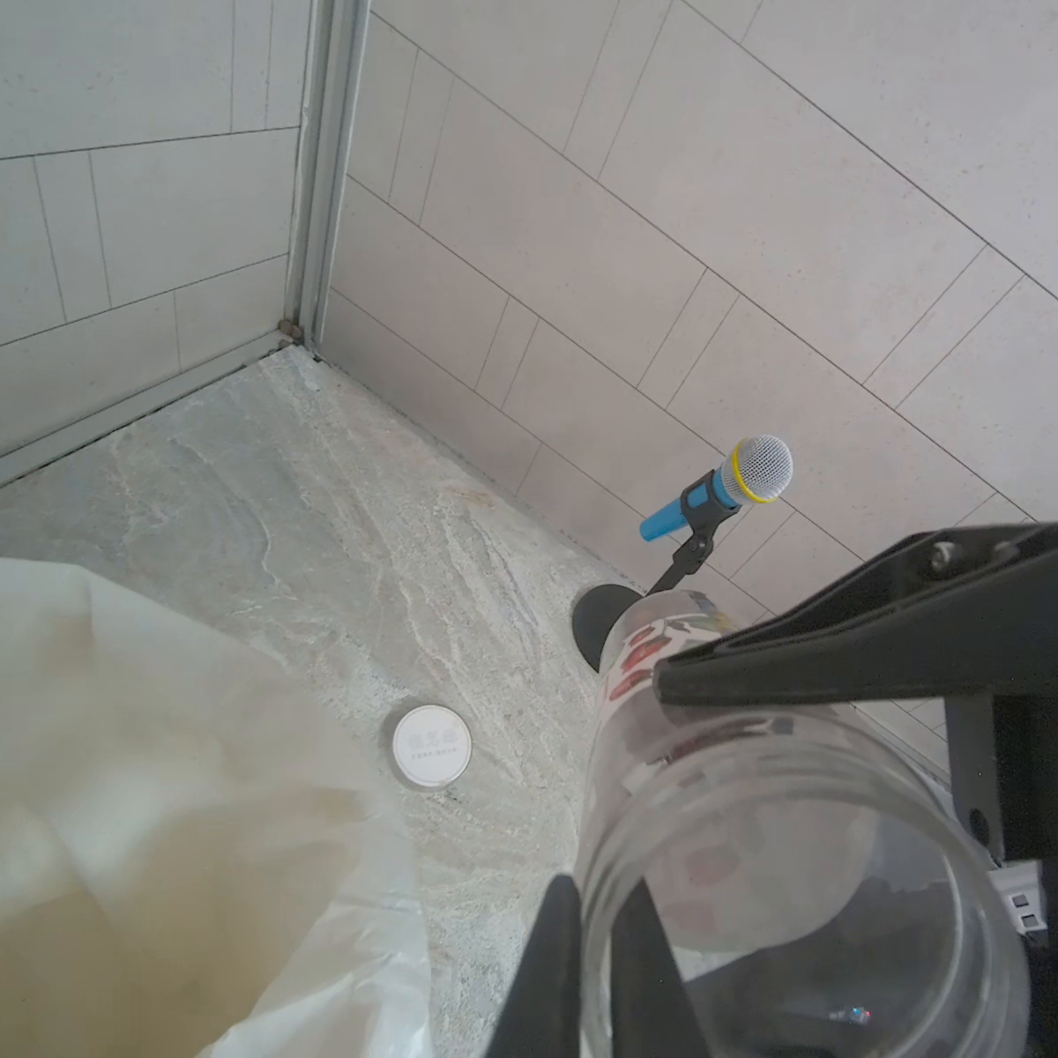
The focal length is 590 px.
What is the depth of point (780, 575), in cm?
68.4
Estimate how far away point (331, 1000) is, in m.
0.136
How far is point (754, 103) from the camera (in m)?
0.457
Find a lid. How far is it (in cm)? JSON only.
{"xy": [430, 736], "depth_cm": 48.5}
